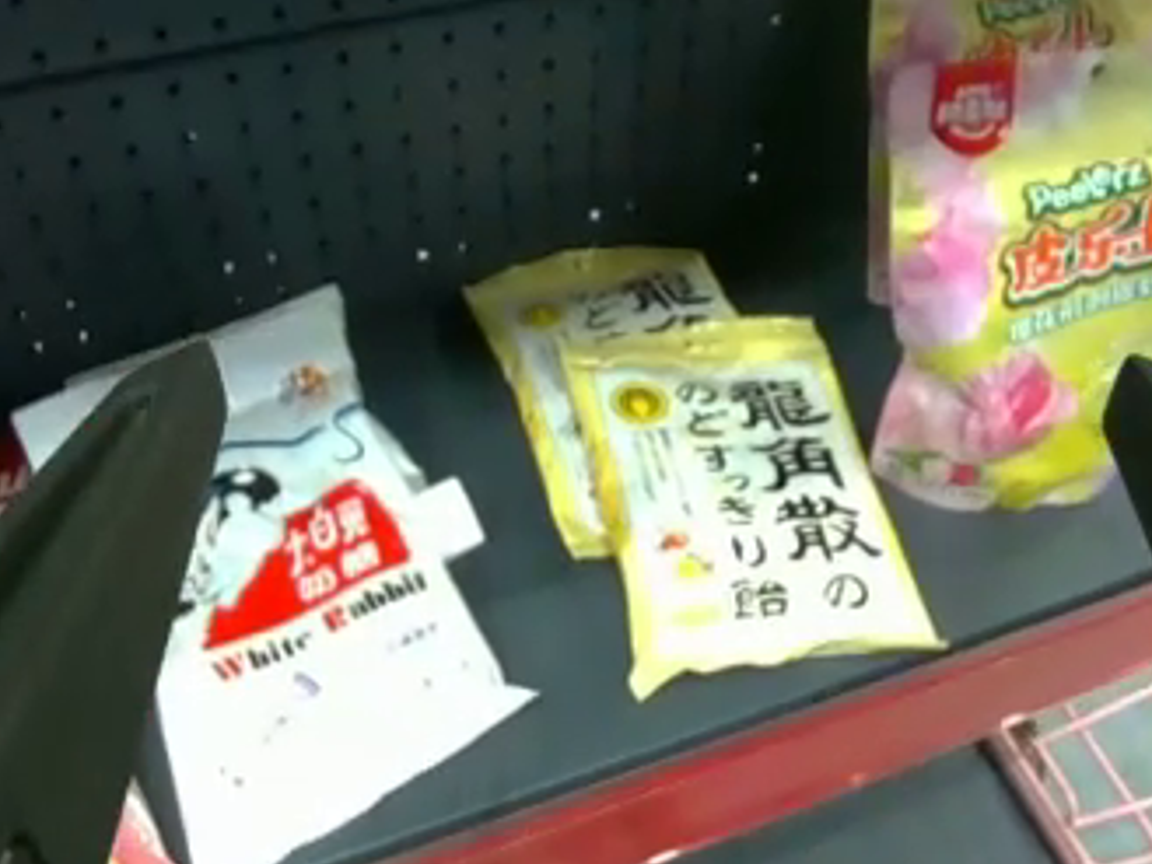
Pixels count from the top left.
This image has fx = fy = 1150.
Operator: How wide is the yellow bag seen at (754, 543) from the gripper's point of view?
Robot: I'd put it at 119 mm.
